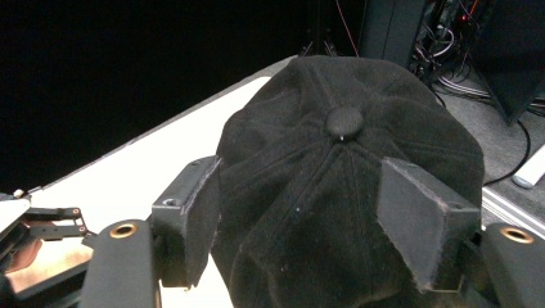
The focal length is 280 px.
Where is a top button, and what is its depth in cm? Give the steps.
Location: (345, 121)
Opposite edges: (330, 132), (359, 111)
Span in pixels = sqrt((359 - 330)^2 + (132 - 111)^2) = 36 px
Physical span ≈ 2.0 cm
Distance from the camera = focal length * physical span / span in pixels = 280 * 2.0 / 36 = 15.6 cm
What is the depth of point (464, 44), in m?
1.441
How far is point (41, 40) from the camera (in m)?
0.891
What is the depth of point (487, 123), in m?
1.327
